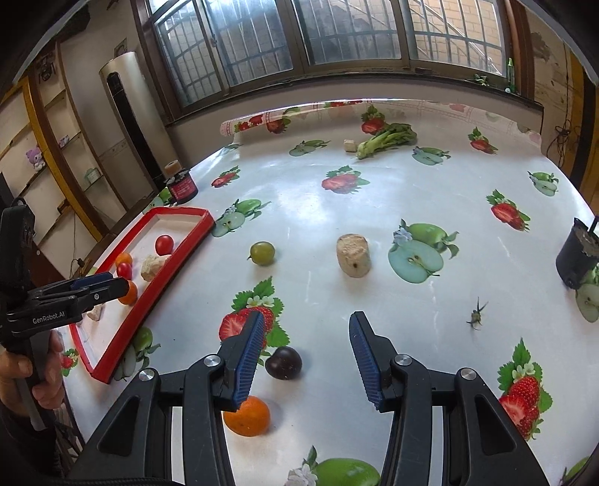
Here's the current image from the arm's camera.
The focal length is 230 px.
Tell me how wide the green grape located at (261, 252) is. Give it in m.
0.027 m
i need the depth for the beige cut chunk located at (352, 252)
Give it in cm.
21.0 cm
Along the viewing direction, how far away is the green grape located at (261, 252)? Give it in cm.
24.7 cm
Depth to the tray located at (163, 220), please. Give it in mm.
407 mm
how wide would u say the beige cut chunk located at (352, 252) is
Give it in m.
0.030 m
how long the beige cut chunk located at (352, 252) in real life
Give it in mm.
44 mm
